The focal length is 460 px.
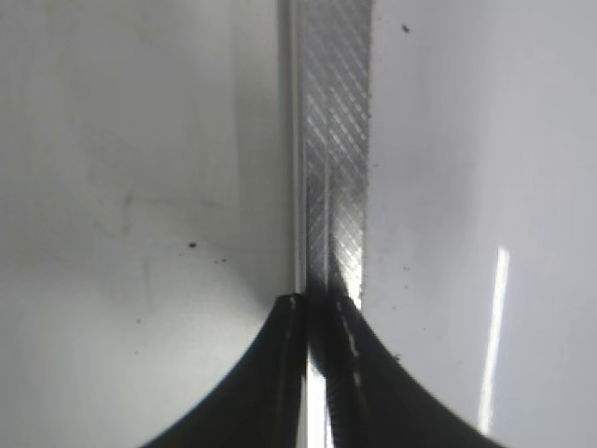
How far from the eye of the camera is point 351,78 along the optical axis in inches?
4.17

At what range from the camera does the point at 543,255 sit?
13.8cm

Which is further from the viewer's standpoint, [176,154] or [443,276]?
[443,276]

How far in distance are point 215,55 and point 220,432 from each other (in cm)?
8.0

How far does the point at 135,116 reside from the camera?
0.353 feet

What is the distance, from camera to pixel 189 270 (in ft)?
0.397

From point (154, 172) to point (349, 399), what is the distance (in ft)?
0.227

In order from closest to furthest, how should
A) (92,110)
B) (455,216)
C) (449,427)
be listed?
(449,427)
(92,110)
(455,216)

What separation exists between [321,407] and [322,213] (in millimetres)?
57

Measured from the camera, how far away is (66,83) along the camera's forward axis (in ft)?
0.338

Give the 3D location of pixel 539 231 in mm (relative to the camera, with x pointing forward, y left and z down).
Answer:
(135, -70, 7)

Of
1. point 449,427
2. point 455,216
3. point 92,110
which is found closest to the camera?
point 449,427

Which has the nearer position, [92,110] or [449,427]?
[449,427]

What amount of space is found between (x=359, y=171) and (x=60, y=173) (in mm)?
71

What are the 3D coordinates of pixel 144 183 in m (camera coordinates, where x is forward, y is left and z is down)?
(0.112, 0.038, -0.006)

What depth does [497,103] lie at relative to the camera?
12.1 cm

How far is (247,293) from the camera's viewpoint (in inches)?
4.94

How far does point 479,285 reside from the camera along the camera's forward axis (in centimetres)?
13.5

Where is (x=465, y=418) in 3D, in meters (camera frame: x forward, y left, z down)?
(0.149, -0.054, 0.068)

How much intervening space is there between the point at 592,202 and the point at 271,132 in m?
0.098

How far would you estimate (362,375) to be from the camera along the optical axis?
0.264 ft

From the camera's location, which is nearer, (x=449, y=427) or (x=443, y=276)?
(x=449, y=427)
